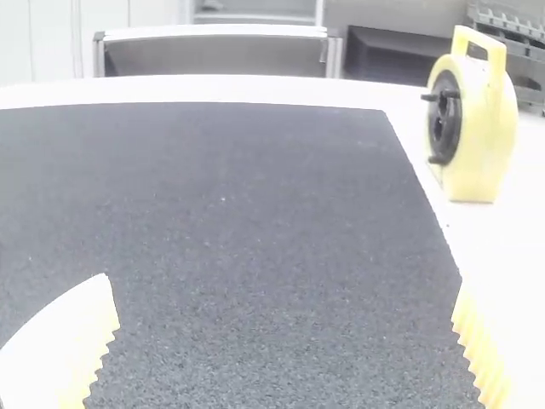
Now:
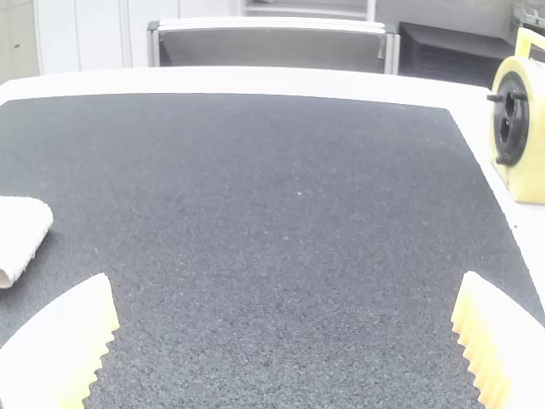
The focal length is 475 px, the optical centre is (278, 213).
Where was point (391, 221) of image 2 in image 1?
[313, 223]
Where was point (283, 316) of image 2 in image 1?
[199, 319]
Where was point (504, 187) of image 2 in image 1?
[438, 186]
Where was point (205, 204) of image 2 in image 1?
[132, 212]
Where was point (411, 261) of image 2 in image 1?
[331, 263]
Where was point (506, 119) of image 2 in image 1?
[439, 118]
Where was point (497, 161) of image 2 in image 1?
[431, 160]
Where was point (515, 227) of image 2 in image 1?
[447, 225]
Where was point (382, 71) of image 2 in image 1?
[324, 75]
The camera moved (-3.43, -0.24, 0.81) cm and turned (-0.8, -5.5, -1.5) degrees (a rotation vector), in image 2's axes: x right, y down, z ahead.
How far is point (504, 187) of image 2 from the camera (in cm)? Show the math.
Same point in image 1: (438, 186)
Lens distortion: too large to triangulate
Depth by eye ~ 60.2 cm
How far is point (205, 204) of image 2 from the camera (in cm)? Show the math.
Same point in image 1: (132, 212)
Lens distortion: too large to triangulate
Depth by eye ~ 51.8 cm
